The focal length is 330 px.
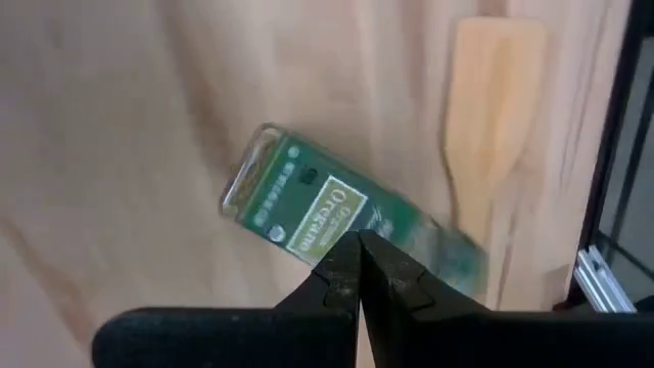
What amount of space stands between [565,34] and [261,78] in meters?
0.188

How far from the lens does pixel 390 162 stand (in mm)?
192

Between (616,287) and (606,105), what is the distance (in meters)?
0.160

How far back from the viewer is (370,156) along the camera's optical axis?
0.612 feet

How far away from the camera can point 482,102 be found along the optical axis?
19.6 cm

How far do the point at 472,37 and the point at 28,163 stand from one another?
0.218m

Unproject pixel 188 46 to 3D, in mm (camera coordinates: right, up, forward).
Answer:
(-59, 59, 138)

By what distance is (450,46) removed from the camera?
0.178 meters

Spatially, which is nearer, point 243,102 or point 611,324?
point 611,324

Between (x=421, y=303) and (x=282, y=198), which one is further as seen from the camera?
(x=282, y=198)

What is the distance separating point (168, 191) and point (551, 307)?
343mm

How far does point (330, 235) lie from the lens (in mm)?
151

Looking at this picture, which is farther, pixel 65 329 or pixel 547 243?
pixel 547 243

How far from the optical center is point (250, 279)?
18.9 cm

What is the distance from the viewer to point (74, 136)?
0.136 meters

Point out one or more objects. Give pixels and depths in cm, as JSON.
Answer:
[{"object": "green-lidded oregano jar", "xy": [327, 214], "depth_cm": 14.8}]

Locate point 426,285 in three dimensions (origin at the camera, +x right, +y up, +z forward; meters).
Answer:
(0.020, -0.020, 0.067)

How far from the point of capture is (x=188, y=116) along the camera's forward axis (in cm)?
14.8
